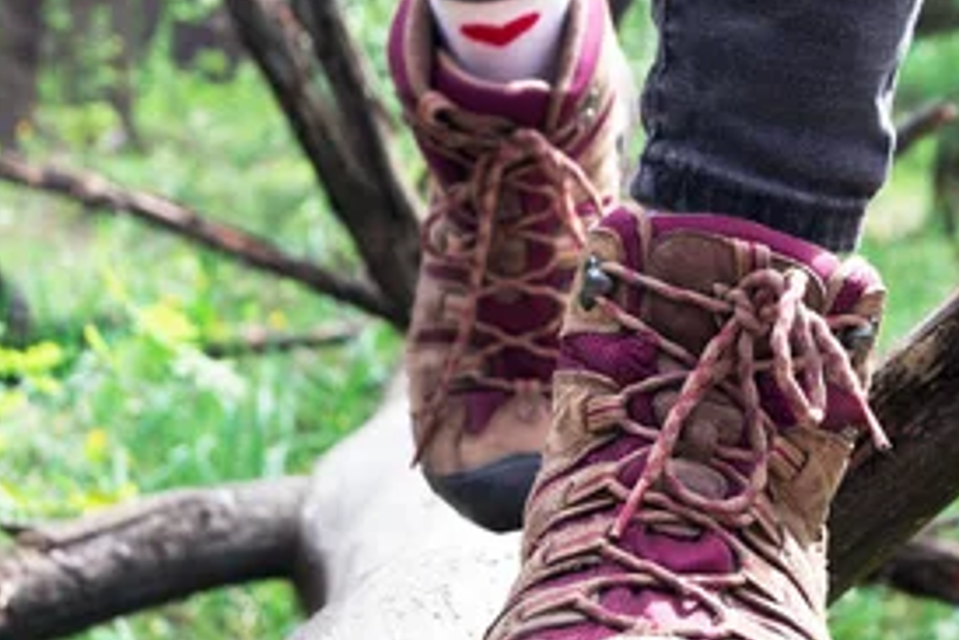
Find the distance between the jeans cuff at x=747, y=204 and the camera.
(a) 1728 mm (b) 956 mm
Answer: b
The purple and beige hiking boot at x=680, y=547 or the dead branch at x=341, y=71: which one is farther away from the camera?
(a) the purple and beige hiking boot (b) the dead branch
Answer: b
